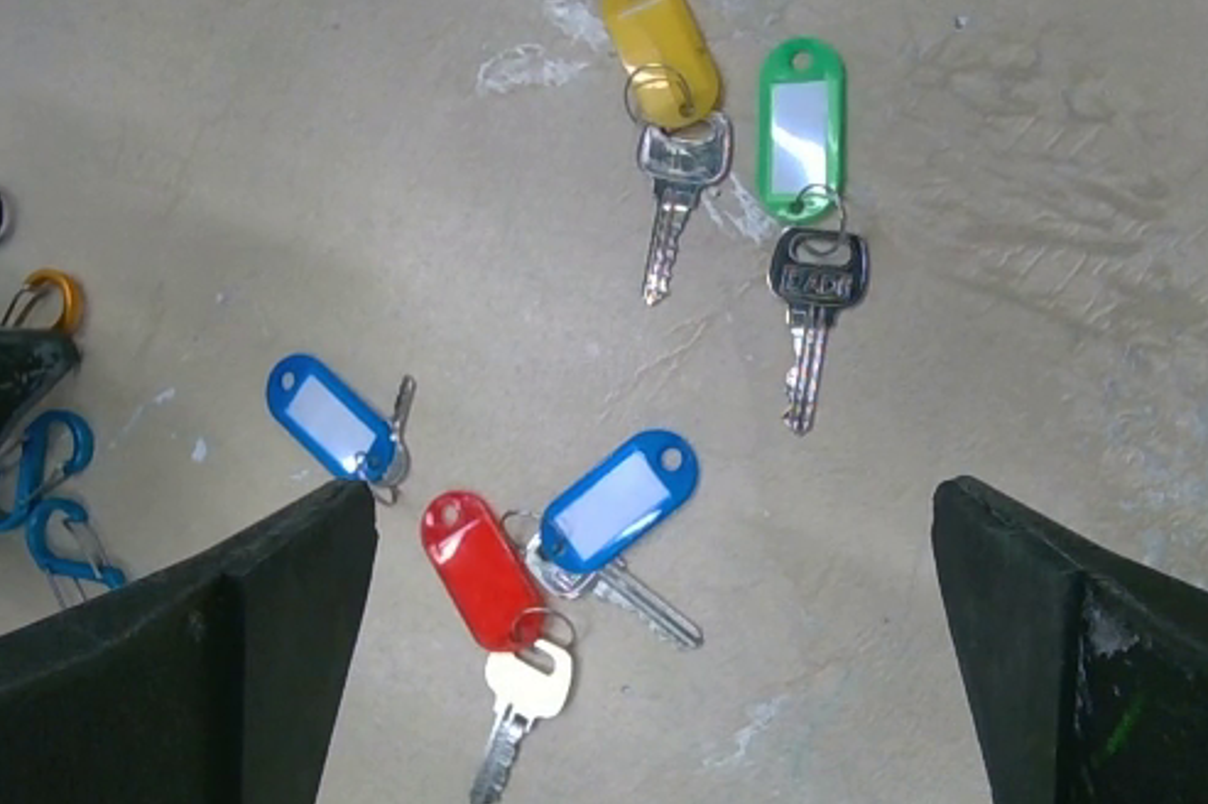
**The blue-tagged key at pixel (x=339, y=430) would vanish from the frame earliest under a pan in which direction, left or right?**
Right.

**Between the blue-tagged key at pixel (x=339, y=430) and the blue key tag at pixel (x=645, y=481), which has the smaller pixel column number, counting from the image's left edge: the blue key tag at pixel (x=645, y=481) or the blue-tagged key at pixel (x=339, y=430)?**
The blue-tagged key.

